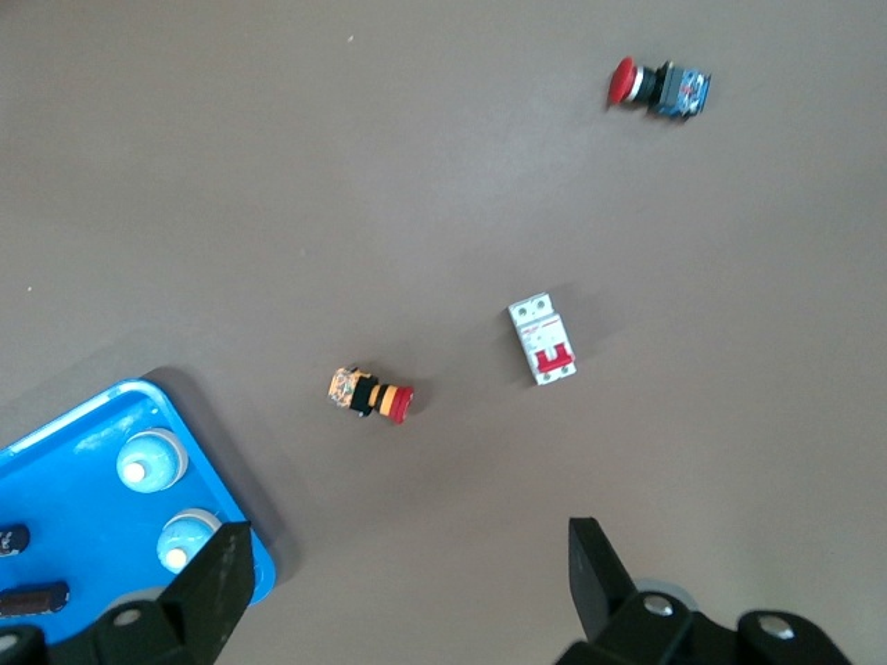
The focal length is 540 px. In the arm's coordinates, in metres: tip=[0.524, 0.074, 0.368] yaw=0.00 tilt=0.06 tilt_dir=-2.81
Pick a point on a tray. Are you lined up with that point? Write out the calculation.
Tray: at (209, 473)
Spot straight below the gripper: (454, 343)
Gap right in the picture ~ -0.243 m
Gap up in the picture ~ -0.125 m
Picture right, in the arm's axes = (cos(yaw), sin(yaw)) = (cos(0.00), sin(0.00)) = (1.000, 0.000)
Picture up, in the arm's axes = (-sin(yaw), cos(yaw)) = (0.000, 1.000)
Move = gap right * picture right + gap up * picture up = -0.243 * (1.000, 0.000) + (-0.125) * (0.000, 1.000) = (-0.243, -0.125) m
Goal = tip + move = (0.524, 0.074) + (-0.243, -0.125) = (0.281, -0.051) m
Distance to move = sqrt((-0.243)**2 + (-0.125)**2) = 0.273 m
Lined up (within 0.02 m)? 0.273 >= 0.02, so no
